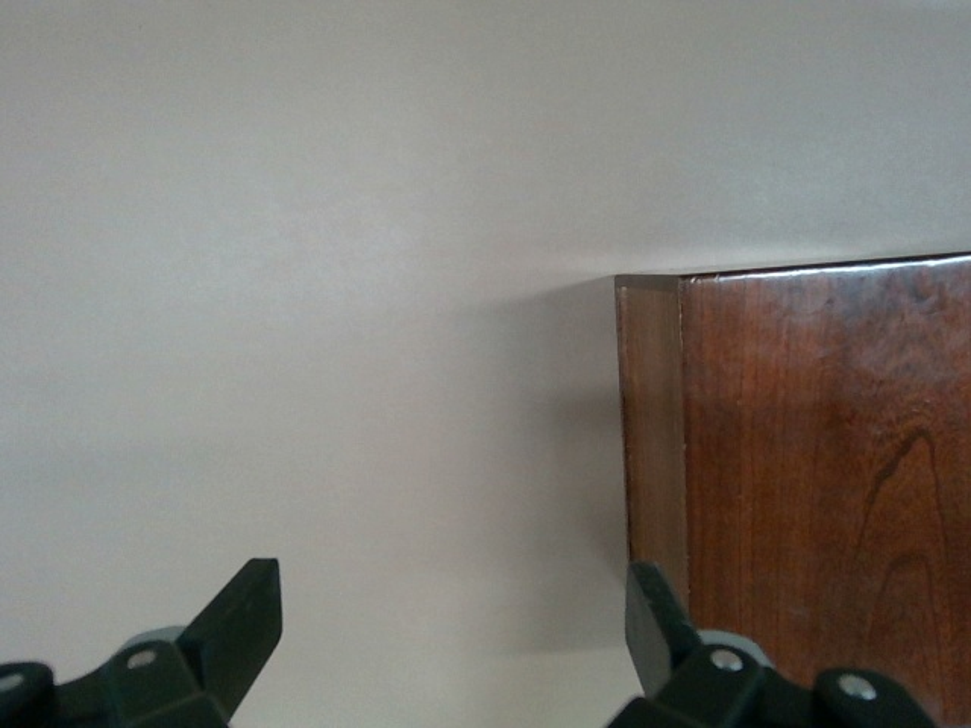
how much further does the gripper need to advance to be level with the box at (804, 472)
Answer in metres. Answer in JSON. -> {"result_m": 0.230}
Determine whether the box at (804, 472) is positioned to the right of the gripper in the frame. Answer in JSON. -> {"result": true}
